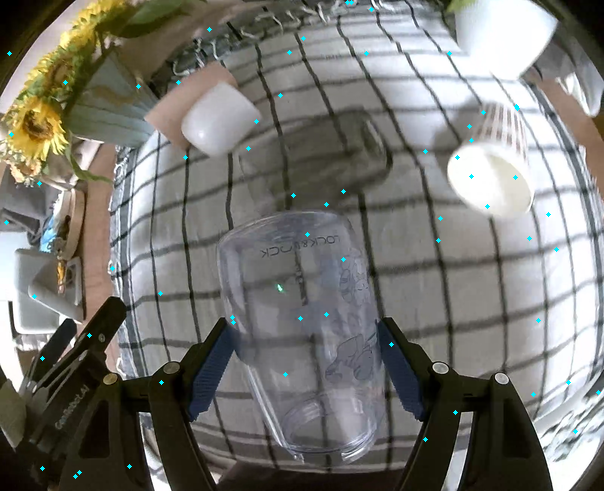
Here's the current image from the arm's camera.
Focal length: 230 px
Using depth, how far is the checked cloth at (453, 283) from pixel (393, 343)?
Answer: The distance of the checked cloth at (453, 283) from pixel (393, 343) is about 110 mm.
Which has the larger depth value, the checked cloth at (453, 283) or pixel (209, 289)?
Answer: Between the checked cloth at (453, 283) and pixel (209, 289), the greater distance from the camera belongs to pixel (209, 289).
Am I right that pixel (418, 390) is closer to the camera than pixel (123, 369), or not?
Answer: yes
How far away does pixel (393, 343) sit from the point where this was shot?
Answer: By my estimate, pixel (393, 343) is 88 mm from the camera.
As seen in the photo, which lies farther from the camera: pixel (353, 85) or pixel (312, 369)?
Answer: Of pixel (353, 85) and pixel (312, 369), the more distant from the viewpoint is pixel (353, 85).
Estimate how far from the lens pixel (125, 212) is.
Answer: Pixel (125, 212) sits 269 mm from the camera.
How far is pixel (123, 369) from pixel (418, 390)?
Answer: The vector from pixel (123, 369) to pixel (418, 390) has a length of 398 mm.
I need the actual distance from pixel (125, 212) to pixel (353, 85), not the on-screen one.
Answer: In the real scene, pixel (125, 212) and pixel (353, 85) are separated by 352 mm, point to point.
